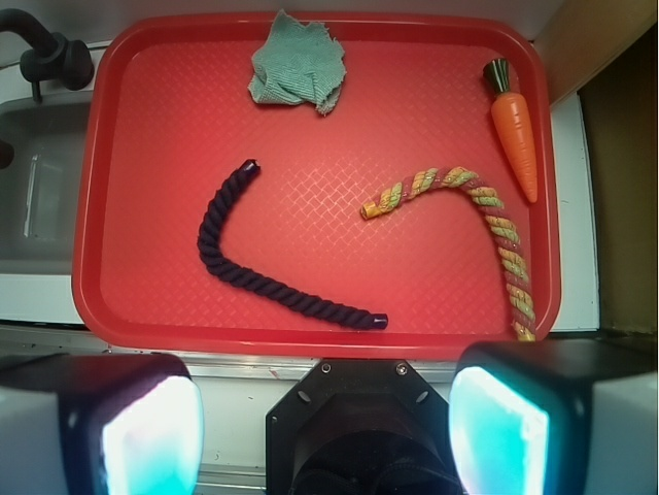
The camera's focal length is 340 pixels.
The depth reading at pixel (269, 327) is 11.4 inches.
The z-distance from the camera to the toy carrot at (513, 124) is 11.0 inches.
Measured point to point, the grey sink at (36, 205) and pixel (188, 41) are 8.8 inches apart.
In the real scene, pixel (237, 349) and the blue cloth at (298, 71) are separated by 9.7 inches, point to point.
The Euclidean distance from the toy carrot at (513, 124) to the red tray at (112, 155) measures 14.3 inches.
